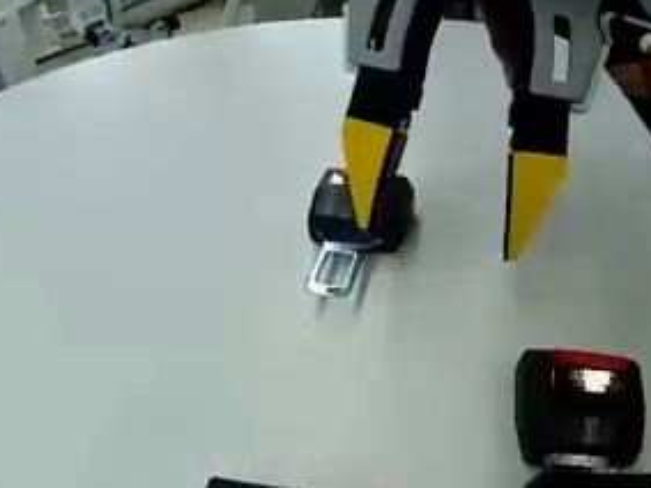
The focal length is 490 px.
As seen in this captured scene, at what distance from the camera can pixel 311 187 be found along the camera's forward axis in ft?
1.000

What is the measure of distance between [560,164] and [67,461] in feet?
0.784

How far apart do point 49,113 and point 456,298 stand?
50.8cm

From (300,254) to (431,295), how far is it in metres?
0.073

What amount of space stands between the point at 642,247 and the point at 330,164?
0.204m

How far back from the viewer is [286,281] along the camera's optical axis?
245mm

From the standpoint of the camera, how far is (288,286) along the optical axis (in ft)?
0.797

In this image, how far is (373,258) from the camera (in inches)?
9.92

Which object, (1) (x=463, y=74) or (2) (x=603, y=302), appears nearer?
(2) (x=603, y=302)

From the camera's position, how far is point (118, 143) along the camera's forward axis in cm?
39.2

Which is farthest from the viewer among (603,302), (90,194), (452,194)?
(90,194)

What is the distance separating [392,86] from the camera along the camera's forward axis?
0.192 m

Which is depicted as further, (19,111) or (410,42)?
(19,111)

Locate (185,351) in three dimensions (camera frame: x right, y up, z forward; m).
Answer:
(-0.066, -0.048, 0.218)

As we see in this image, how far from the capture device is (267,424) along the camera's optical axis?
0.611 ft

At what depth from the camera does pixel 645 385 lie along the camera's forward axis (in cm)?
18.3

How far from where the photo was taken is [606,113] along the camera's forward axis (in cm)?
38.1

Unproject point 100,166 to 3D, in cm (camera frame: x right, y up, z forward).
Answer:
(-18.0, 7.2, 36.5)

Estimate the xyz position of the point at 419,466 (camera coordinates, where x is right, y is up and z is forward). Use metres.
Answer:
(0.036, -0.083, 0.167)

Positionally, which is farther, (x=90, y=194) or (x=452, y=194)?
(x=90, y=194)

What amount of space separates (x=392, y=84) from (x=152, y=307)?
158 millimetres

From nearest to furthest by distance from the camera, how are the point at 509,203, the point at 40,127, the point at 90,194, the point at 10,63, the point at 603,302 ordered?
the point at 509,203 < the point at 603,302 < the point at 90,194 < the point at 40,127 < the point at 10,63

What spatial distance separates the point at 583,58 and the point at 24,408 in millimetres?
293
